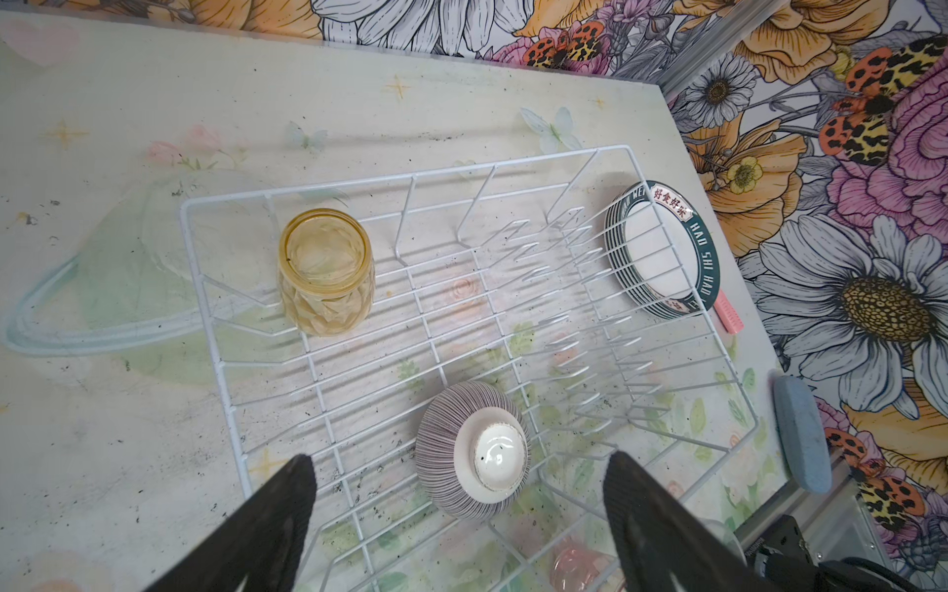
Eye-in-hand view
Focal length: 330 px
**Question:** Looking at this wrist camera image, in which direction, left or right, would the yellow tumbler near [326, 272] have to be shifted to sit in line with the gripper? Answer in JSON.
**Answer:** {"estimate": "right"}

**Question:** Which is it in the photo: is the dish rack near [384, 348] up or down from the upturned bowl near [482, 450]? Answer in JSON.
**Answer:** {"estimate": "up"}

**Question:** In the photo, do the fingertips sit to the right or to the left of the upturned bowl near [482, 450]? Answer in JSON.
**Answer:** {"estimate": "left"}

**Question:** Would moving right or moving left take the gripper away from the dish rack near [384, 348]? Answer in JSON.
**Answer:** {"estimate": "right"}

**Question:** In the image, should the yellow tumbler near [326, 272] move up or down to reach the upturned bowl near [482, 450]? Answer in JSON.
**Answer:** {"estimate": "down"}

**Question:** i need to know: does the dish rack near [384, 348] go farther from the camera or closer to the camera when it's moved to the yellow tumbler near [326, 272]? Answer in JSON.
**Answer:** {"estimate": "closer"}

